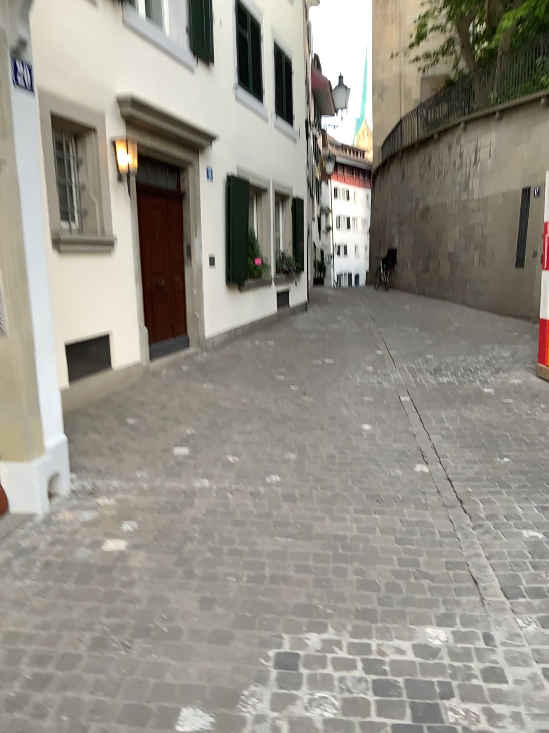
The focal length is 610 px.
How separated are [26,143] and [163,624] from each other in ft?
8.01

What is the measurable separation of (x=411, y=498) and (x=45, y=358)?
2270 millimetres

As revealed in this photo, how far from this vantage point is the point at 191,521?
330 centimetres

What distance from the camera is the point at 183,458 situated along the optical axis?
425cm

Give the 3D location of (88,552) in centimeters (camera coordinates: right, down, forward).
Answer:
(-90, 91, 295)

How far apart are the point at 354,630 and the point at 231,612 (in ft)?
1.65

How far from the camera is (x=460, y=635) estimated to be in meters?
2.35

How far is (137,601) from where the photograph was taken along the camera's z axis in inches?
101

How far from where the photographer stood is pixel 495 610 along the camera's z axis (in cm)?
250

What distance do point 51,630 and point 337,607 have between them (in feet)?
3.75

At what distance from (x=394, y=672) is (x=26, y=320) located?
2.48m

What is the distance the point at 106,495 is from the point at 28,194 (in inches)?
68.6

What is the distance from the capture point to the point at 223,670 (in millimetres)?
2166

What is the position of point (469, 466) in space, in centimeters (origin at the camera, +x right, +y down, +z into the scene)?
(130, 69, 409)

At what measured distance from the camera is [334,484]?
12.6 feet

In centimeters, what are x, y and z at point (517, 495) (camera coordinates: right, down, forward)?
(143, 77, 360)

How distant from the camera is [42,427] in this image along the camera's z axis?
3453 millimetres

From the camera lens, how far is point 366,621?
7.99ft
